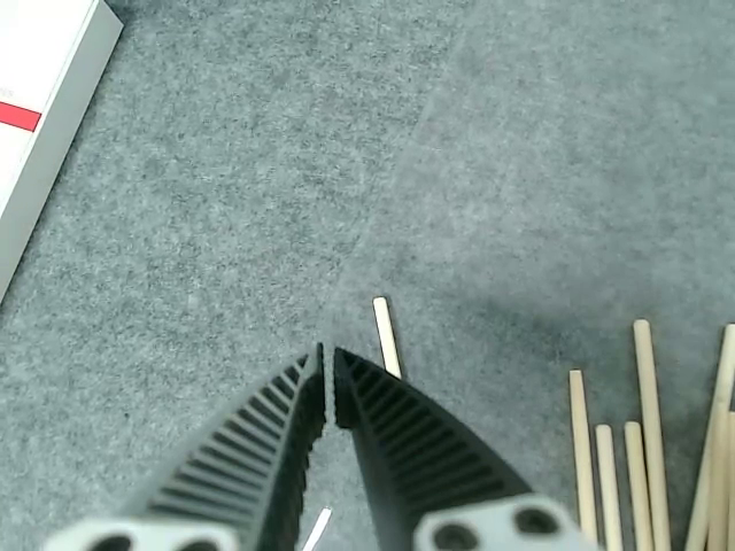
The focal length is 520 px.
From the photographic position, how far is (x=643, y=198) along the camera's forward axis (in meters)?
0.226

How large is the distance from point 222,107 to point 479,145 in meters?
0.126

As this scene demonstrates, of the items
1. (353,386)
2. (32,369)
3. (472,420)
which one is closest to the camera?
(353,386)

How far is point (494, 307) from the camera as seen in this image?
0.225 metres

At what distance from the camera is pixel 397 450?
9.5 centimetres

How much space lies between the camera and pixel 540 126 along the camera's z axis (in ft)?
0.776

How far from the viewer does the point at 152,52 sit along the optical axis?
0.264 metres

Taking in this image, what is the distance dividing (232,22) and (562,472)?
259mm

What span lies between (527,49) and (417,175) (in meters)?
0.079

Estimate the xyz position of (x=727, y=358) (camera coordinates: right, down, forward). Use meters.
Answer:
(0.146, 0.033, 0.210)

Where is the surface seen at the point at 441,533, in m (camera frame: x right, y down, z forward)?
(0.011, 0.036, 0.073)

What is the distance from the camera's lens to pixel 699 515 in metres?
0.198

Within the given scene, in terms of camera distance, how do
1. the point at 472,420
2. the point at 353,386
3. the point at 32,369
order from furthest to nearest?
the point at 32,369 > the point at 472,420 > the point at 353,386

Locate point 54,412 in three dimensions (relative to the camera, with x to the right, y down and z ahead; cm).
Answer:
(-14.1, 6.2, 23.7)

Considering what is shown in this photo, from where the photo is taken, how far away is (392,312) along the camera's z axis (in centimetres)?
22.9

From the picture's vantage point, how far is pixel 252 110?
25.3cm

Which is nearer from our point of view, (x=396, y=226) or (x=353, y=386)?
(x=353, y=386)

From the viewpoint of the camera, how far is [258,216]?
0.796ft

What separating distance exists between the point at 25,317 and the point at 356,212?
164 mm

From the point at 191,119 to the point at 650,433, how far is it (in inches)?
9.75

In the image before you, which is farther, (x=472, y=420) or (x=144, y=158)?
(x=144, y=158)

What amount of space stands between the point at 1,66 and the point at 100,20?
0.164ft

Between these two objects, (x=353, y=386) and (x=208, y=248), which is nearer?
(x=353, y=386)
